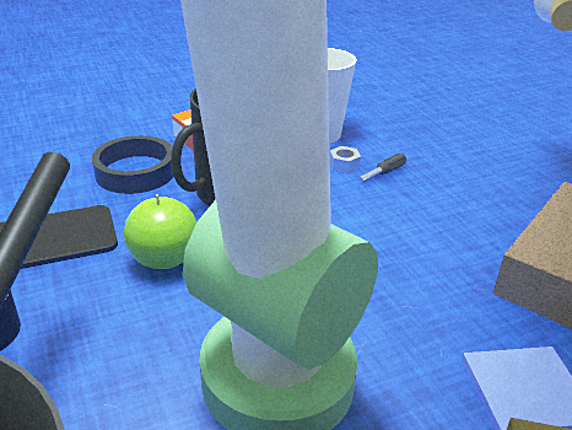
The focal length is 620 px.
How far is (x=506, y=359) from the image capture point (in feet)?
1.567

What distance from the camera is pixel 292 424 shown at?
399 millimetres

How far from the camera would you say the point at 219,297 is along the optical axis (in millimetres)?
379

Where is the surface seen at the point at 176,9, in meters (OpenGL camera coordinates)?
(-0.222, 0.415, -1.240)

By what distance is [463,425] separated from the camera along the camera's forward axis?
435mm

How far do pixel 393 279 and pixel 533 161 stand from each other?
0.974ft

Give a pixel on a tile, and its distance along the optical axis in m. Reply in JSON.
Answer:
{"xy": [529, 388], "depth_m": 0.455}

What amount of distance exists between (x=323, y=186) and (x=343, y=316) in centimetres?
9.6

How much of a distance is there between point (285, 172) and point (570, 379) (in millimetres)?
297

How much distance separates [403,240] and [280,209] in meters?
0.316

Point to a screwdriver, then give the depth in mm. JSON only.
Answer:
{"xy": [386, 166], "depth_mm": 707}

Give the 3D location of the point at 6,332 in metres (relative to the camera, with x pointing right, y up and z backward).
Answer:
(-0.221, -0.093, -0.476)

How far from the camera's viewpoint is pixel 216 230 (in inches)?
14.93

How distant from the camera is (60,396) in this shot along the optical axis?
44.3cm

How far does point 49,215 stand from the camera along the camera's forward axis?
618mm

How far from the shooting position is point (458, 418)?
440 mm
